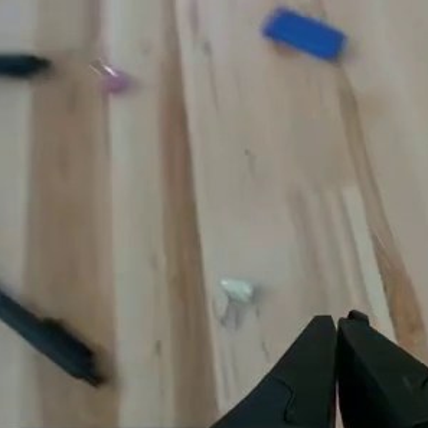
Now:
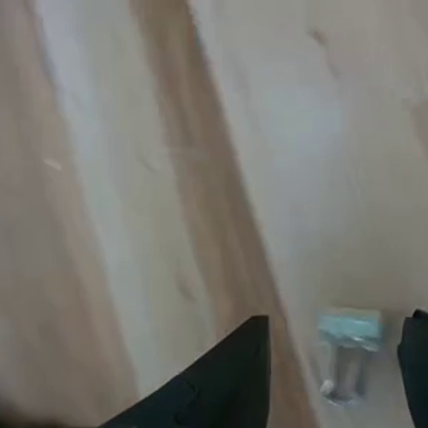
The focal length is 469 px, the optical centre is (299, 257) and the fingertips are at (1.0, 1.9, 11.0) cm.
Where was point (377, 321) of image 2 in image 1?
[251, 287]
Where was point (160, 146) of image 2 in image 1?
[158, 195]
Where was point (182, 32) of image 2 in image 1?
[181, 139]
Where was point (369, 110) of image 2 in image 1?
[266, 193]
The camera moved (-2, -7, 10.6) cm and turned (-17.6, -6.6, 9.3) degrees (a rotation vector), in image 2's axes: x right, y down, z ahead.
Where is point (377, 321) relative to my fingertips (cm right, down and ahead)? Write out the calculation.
In image 1: (251, 287)
Lens distortion: small
With the camera's turn undone = (251, 287) rotated by (17.6, 6.6, -9.3) degrees = (298, 144)
Shift in y = 144 - 321 = -177 px
Pixels from centre = 144 - 257 = -113 px
Depth = (focal length × move down - pixels from centre × move ahead) / shift = (469 × (-7) - (-113) × 10.6) / (-177) = (-3283 - (-1197.8)) / (-177) = -2085.2 / (-177) = 11.8 cm
Right of the camera = (x - centre x) × depth / focal length = (377 - 299) × 11.8 / 469 = 2.0 cm
Down from the camera = (y - centre y) × depth / focal length = (321 - 257) × 11.8 / 469 = 1.6 cm
Offset = (right, down, depth) - fingertips = (2.0, 1.6, 11.8) - (1.0, 1.9, 11.0) = (1.0, -0.3, 0.8) cm
If I closed now, would that point be between the fingertips? maybe
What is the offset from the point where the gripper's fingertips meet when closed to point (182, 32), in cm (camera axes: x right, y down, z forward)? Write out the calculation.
In image 1: (181, 139)
Lens distortion: small
With the camera's turn undone = (181, 139) rotated by (17.6, 6.6, -9.3) degrees = (194, -7)
Shift in y = -7 - 32 = -39 px
Pixels from centre = -7 - 257 = -264 px
Depth = (focal length × move down - pixels from centre × move ahead) / shift = (469 × (-7) - (-264) × 10.6) / (-39) = (-3283 - (-2798.4)) / (-39) = -484.6 / (-39) = 12.4 cm
Right of the camera = (x - centre x) × depth / focal length = (182 - 299) × 12.4 / 469 = -3.1 cm
Down from the camera = (y - centre y) × depth / focal length = (32 - 257) × 12.4 / 469 = -5.9 cm
Offset = (right, down, depth) - fingertips = (-3.1, -5.9, 12.4) - (1.0, 1.9, 11.0) = (-4.1, -7.8, 1.4) cm
If I closed now, would that point be between the fingertips? no
